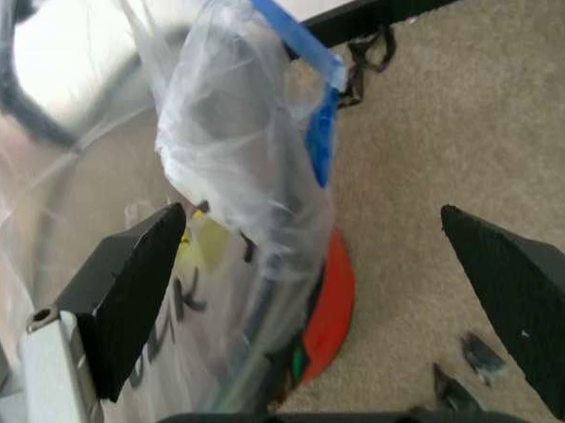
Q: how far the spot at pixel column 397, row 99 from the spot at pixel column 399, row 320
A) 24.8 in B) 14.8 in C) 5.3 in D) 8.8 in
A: D
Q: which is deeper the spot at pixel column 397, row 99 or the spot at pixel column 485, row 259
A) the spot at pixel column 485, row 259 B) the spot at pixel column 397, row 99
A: B
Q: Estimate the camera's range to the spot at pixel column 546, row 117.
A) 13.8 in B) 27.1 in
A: A
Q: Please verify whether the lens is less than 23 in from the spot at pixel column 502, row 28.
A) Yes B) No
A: A
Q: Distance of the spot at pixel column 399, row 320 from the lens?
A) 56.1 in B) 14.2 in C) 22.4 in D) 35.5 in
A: B
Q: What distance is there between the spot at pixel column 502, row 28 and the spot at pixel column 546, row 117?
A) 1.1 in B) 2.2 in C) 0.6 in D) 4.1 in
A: D
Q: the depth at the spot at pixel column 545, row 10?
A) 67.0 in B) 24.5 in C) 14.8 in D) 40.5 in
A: C
